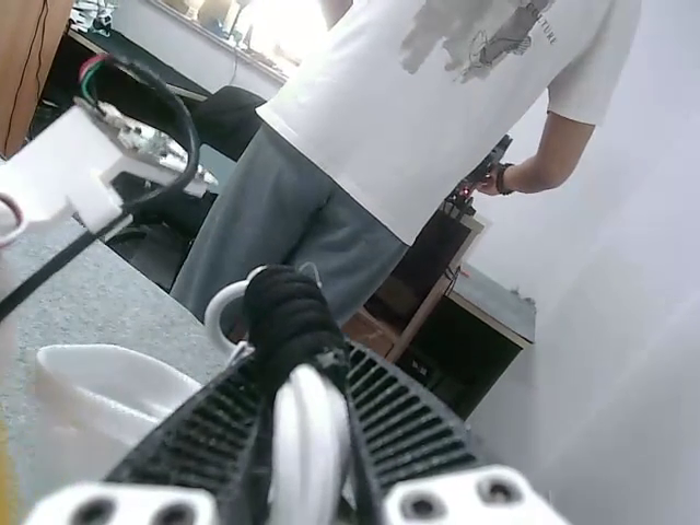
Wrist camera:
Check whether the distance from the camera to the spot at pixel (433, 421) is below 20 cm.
Yes

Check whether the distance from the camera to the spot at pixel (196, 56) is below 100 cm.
No

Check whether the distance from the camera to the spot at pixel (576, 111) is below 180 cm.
Yes

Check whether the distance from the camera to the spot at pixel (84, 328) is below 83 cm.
Yes

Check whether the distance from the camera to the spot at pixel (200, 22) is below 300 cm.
Yes

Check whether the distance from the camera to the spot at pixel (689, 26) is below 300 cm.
Yes

